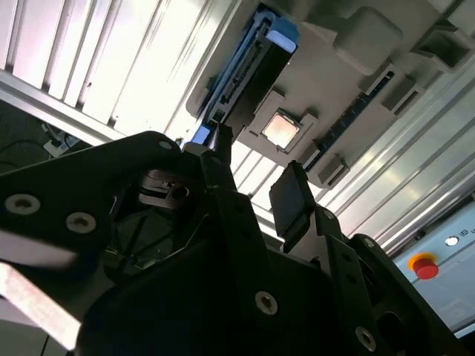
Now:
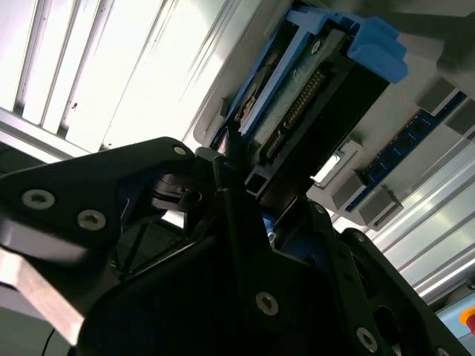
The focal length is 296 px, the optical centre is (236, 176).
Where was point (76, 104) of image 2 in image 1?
[90, 83]
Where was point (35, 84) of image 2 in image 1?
[59, 67]
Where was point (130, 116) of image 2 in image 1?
[134, 93]
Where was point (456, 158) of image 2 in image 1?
[394, 131]
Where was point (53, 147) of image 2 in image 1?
[72, 118]
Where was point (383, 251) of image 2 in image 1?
[342, 212]
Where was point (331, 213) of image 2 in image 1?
hidden
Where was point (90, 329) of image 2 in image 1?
on the gripper
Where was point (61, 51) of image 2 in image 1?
[81, 41]
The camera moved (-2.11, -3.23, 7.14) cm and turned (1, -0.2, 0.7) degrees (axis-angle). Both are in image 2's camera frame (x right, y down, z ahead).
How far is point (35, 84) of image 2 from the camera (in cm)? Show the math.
In image 1: (59, 67)
Lens distortion: small
Without the rotation = (59, 67) rotated by (-1, 0.2, -0.7) degrees = (60, 75)
Shift in x = 60 - 35 = 25 px
Pixels from centre = 60 - 236 = -176 px
Depth = (focal length * move right - pixels from centre * move ahead) / shift = (296 * (-2.11) - (-176) * 7.14) / 25 = (-624.56 - (-1256.64)) / 25 = 632.08 / 25 = 25.3 cm
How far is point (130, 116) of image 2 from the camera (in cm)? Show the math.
In image 1: (134, 93)
Lens distortion: small
Without the rotation = (134, 93) rotated by (-1, 0.2, -0.7) degrees = (135, 100)
Shift in y = 100 - 116 = -16 px
Pixels from centre = 100 - 176 = -76 px
Depth = (focal length * move down - pixels from centre * move ahead) / shift = (296 * (-3.23) - (-76) * 7.14) / (-16) = (-956.08 - (-542.64)) / (-16) = -413.44 / (-16) = 25.8 cm
